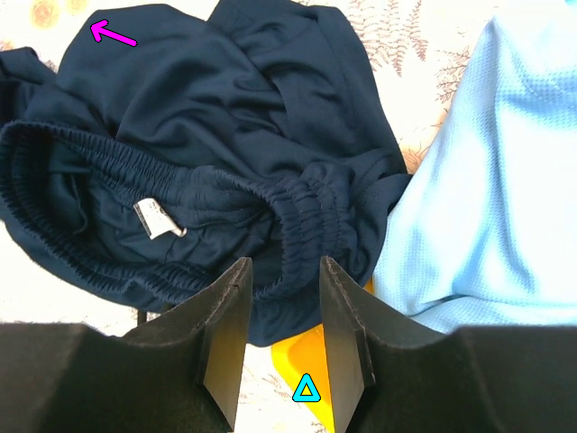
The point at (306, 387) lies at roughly 21.3 centimeters from the camera.
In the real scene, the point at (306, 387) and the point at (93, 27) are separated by 32.2 centimeters, point to point.
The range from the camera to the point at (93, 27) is 29.0 centimeters.
